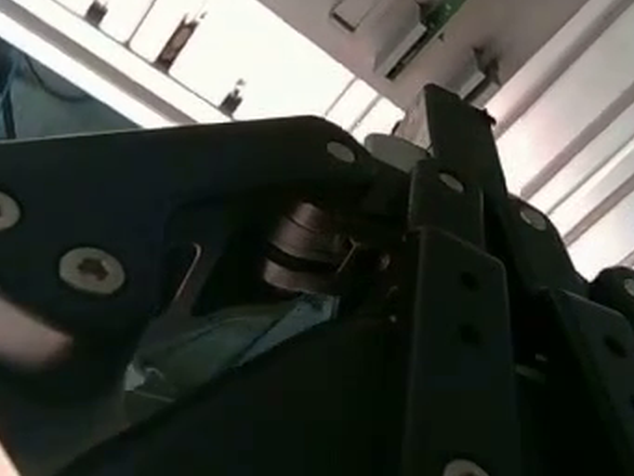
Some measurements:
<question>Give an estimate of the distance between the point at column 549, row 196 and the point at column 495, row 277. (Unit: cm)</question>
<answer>It's about 32.2 cm.</answer>
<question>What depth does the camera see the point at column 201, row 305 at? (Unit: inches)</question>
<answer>Looks like 4.2 in.</answer>
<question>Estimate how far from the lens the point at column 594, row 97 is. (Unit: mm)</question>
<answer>It's about 363 mm away.</answer>
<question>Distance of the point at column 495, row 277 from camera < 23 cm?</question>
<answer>yep</answer>
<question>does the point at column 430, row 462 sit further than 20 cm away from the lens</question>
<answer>nope</answer>
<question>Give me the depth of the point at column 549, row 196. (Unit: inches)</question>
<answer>That's 15.8 in.</answer>
